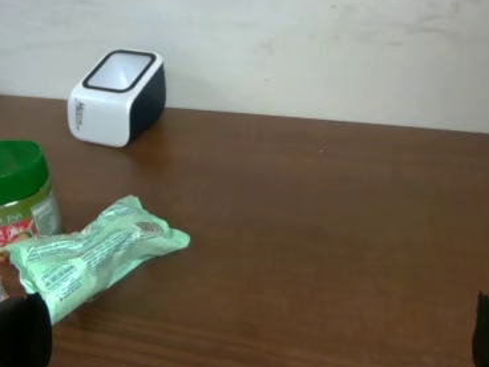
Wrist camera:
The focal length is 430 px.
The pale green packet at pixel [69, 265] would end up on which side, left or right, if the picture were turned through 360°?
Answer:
Left.
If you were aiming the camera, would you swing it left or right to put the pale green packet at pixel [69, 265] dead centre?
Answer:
Left.
